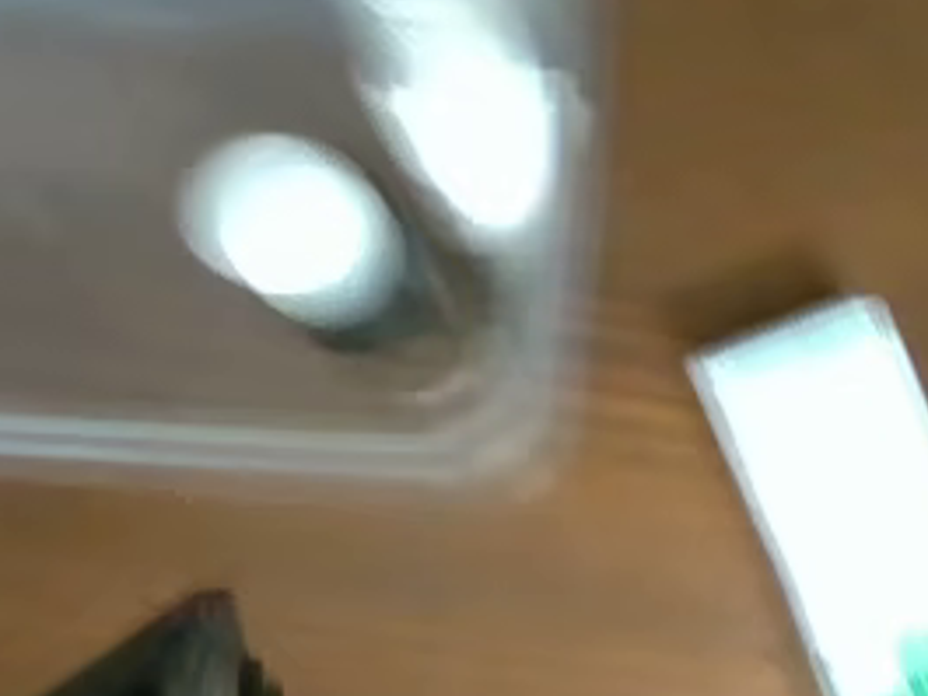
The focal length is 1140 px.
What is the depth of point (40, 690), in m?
0.307
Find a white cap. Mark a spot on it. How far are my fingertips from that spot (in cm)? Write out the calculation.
Where the fingertips would meet: at (628, 650), depth ≈ 9.5 cm
White cap: at (285, 218), depth ≈ 22.2 cm
Ahead = object depth - fingertip depth = 22.2 - 9.5 = 12.7 cm
Right of the fingertips ≈ -6.7 cm
Down from the fingertips ≈ -3.8 cm
Straight-line distance = sqrt(ahead^2 + right^2 + down^2) = sqrt(12.7^2 + (-6.7)^2 + (-3.8)^2) = 14.9 cm
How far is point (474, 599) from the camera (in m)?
0.315
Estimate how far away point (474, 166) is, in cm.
24.5
